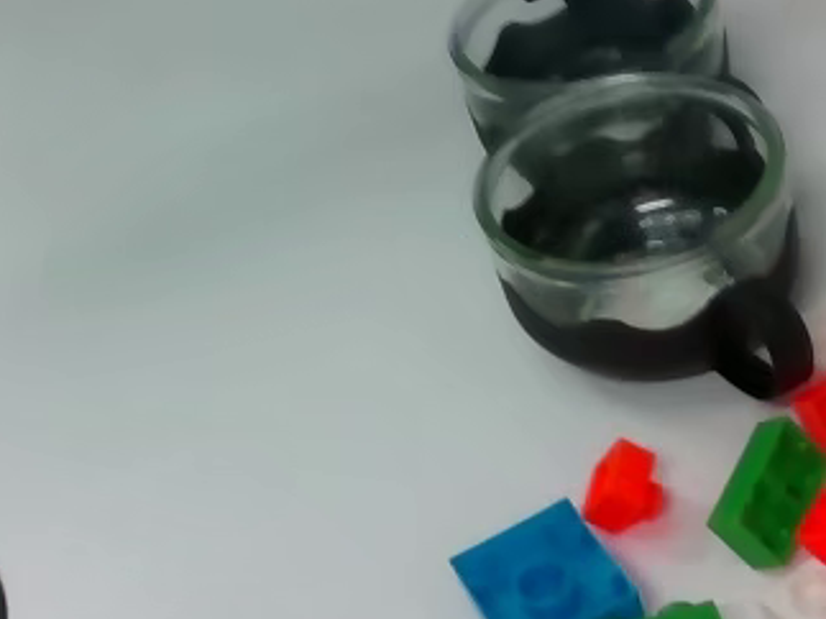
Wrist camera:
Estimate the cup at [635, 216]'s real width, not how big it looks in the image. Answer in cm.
7.0 cm.
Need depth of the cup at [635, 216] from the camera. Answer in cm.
40.6 cm.
